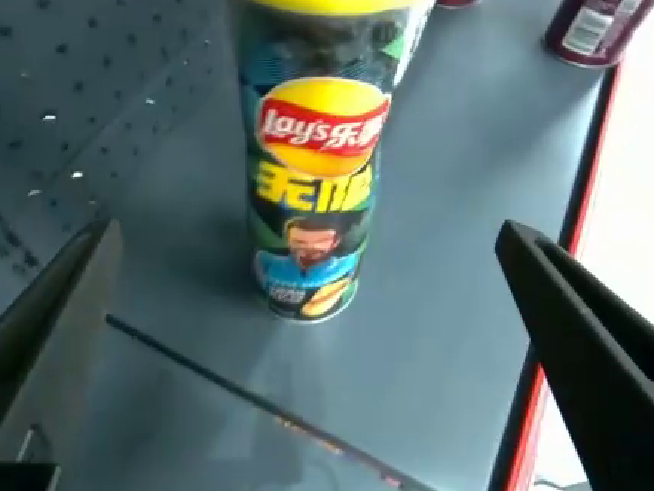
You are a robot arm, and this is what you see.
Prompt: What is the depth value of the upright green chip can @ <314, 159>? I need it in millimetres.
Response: Around 178 mm.

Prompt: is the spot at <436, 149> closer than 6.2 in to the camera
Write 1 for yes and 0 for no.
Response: 0

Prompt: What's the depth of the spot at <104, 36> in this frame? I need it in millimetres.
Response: 277 mm from the camera.

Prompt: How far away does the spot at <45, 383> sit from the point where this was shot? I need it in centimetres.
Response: Roughly 7.8 cm from the viewpoint.

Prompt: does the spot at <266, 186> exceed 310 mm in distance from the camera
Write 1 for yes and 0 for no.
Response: 0

